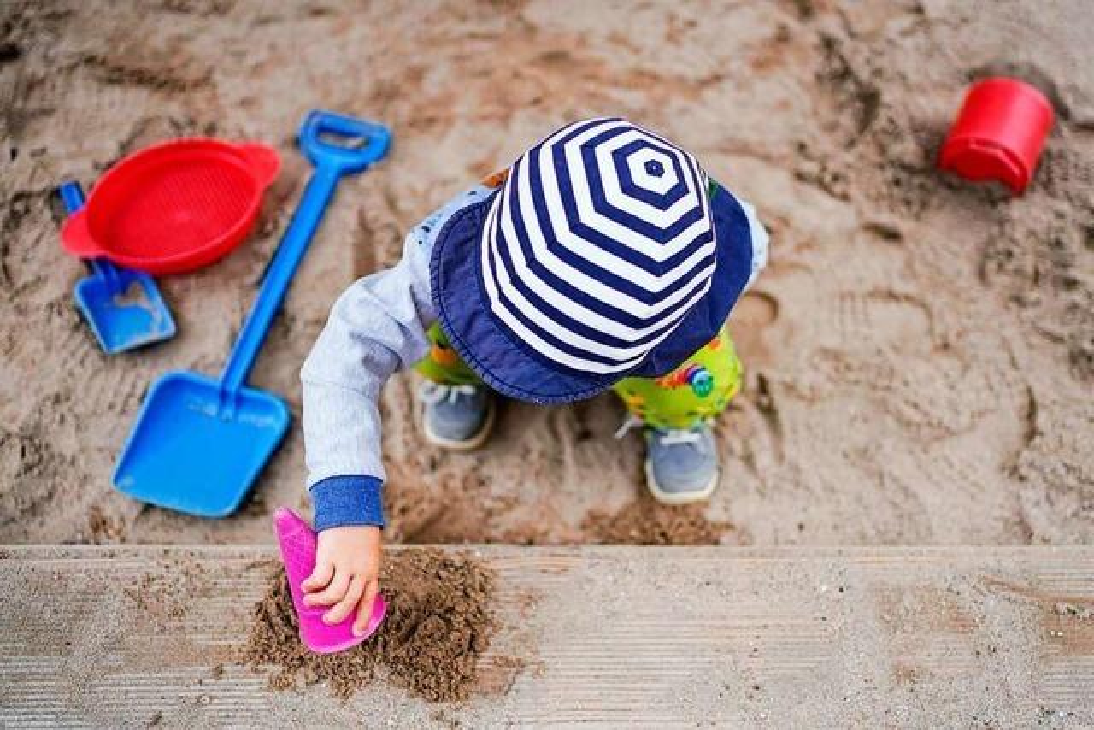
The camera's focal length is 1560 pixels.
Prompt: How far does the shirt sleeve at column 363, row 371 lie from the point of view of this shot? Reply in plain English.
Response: The estimated depth of the shirt sleeve at column 363, row 371 from the camera is 124 cm.

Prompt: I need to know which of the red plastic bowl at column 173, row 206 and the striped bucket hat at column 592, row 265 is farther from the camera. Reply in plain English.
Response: Between the red plastic bowl at column 173, row 206 and the striped bucket hat at column 592, row 265, the more distant from the lens is the red plastic bowl.

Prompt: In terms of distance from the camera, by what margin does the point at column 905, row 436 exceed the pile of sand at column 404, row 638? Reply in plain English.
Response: Along the optical axis, the point at column 905, row 436 lies beyond the pile of sand at column 404, row 638 by 24 cm.

